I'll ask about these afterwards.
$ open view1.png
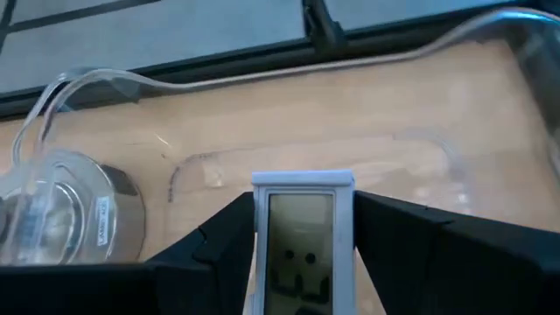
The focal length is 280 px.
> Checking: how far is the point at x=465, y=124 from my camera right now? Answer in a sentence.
The depth of the point at x=465, y=124 is 21.9 cm.
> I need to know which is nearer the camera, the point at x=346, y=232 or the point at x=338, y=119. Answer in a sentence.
Checking the point at x=346, y=232 against the point at x=338, y=119, the one with less depth is the point at x=346, y=232.
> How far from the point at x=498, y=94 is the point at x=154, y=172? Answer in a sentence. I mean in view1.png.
As the crow flies, the point at x=154, y=172 to the point at x=498, y=94 is 28.8 cm.
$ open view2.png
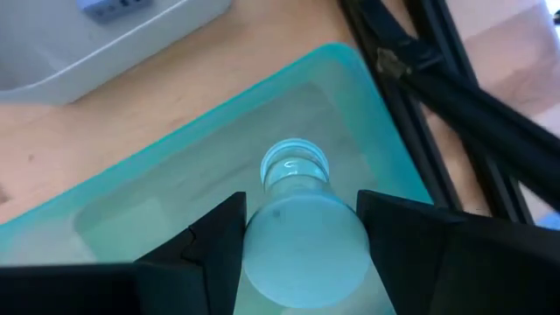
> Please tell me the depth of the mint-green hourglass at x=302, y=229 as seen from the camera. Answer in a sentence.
Along the camera's viewing axis, the mint-green hourglass at x=302, y=229 is 9.0 cm out.
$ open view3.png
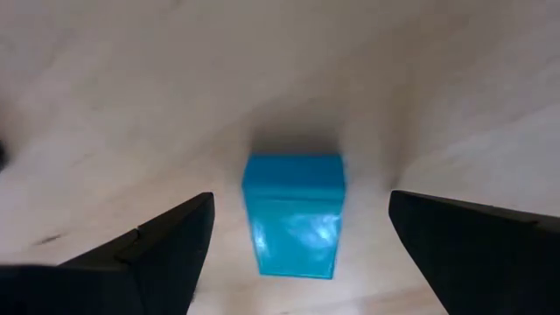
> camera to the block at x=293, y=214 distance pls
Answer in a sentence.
Seen from the camera, the block at x=293, y=214 lies at a depth of 9.4 cm.
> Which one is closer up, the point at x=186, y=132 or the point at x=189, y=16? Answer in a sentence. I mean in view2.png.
Of the point at x=186, y=132 and the point at x=189, y=16, the camera is closer to the point at x=189, y=16.
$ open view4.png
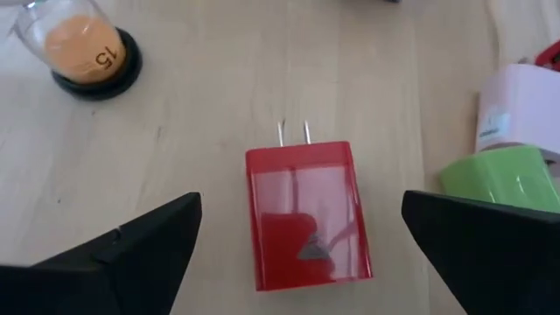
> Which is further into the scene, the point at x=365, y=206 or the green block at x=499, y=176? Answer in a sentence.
Between the point at x=365, y=206 and the green block at x=499, y=176, the one lying at greater depth is the point at x=365, y=206.
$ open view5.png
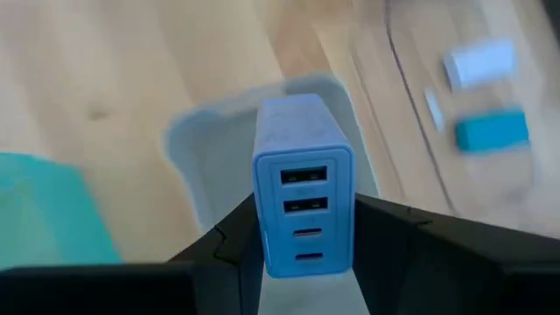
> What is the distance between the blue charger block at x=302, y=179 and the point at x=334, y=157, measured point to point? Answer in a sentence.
The segment joining the blue charger block at x=302, y=179 and the point at x=334, y=157 has a length of 1.1 cm.
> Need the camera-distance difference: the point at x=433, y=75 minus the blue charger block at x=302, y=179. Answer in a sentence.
In this image, the point at x=433, y=75 is behind the blue charger block at x=302, y=179 by roughly 21.3 cm.
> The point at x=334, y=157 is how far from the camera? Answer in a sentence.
The point at x=334, y=157 lies at roughly 7.4 cm from the camera.
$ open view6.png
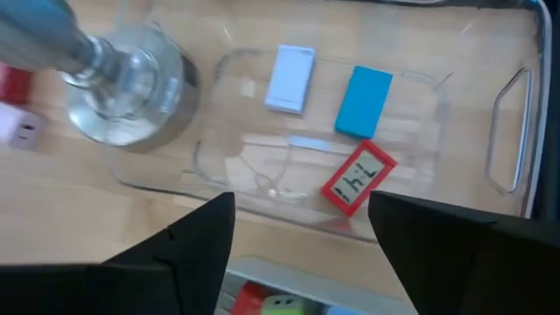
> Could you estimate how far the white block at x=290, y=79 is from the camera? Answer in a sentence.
Looking through the camera, the white block at x=290, y=79 is about 26.7 cm away.
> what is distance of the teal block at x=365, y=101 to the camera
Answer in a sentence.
The z-distance from the camera to the teal block at x=365, y=101 is 25.2 cm.
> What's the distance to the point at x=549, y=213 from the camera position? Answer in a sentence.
In camera coordinates, the point at x=549, y=213 has a depth of 22.3 cm.
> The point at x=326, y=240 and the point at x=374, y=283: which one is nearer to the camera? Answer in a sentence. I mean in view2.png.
Of the two, the point at x=326, y=240 and the point at x=374, y=283, the one nearest the camera is the point at x=326, y=240.
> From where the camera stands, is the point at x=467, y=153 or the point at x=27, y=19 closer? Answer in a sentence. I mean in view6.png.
The nearer to the camera, of the point at x=467, y=153 and the point at x=27, y=19, is the point at x=27, y=19.
